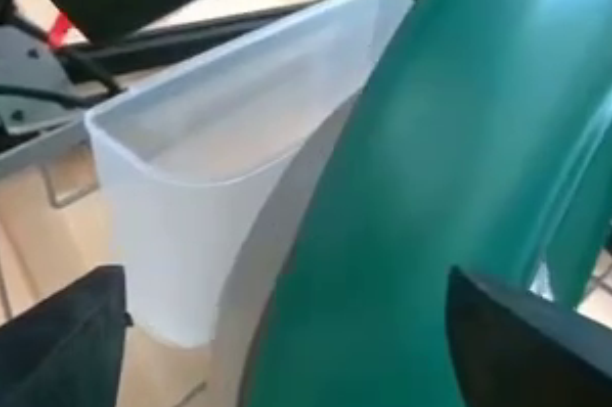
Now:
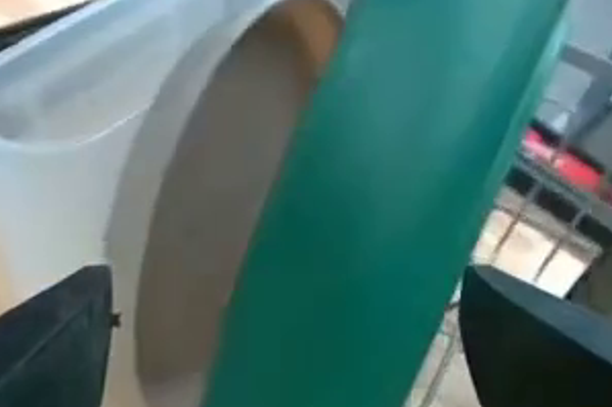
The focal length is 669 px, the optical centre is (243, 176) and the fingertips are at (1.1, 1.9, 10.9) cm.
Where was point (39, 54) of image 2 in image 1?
[190, 80]
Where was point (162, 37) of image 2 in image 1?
[305, 74]
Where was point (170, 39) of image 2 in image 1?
[313, 78]
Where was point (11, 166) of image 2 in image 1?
[149, 193]
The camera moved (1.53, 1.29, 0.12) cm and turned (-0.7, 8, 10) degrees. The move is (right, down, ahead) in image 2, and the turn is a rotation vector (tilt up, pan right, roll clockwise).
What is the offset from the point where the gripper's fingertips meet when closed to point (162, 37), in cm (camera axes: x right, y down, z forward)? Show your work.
Match in image 1: (305, 74)
Lens distortion: small
Corrected for the turn = (305, 74) rotated by (0.7, -8, -10) degrees = (193, 65)
Shift in x = 193 - 162 = 31 px
Pixels from centre = 193 - 243 = -50 px
Depth = (focal length × move right - pixels from centre × move ahead) / shift = (669 × 1.53 - (-50) × 0.12) / 31 = (1023.57 - (-6)) / 31 = 1029.57 / 31 = 33.2 cm
Right of the camera = (x - centre x) × depth / focal length = (162 - 243) × 33.2 / 669 = -4.0 cm
Down from the camera = (y - centre y) × depth / focal length = (37 - 176) × 33.2 / 669 = -6.9 cm
Offset = (right, down, depth) - fingertips = (-4.0, -6.9, 33.2) - (1.1, 1.9, 10.9) = (-5.1, -8.8, 22.3) cm
Between the fingers? no
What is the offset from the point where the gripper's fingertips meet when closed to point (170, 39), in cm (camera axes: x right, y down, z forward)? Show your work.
Match in image 1: (313, 78)
Lens distortion: small
Corrected for the turn = (313, 78) rotated by (0.7, -8, -10) degrees = (201, 67)
Shift in x = 201 - 170 = 31 px
Pixels from centre = 201 - 243 = -42 px
Depth = (focal length × move right - pixels from centre × move ahead) / shift = (669 × 1.53 - (-42) × 0.12) / 31 = (1023.57 - (-5.04)) / 31 = 1028.61 / 31 = 33.2 cm
Right of the camera = (x - centre x) × depth / focal length = (170 - 243) × 33.2 / 669 = -3.6 cm
Down from the camera = (y - centre y) × depth / focal length = (39 - 176) × 33.2 / 669 = -6.8 cm
Offset = (right, down, depth) - fingertips = (-3.6, -6.8, 33.2) - (1.1, 1.9, 10.9) = (-4.7, -8.7, 22.3) cm
Between the fingers? no
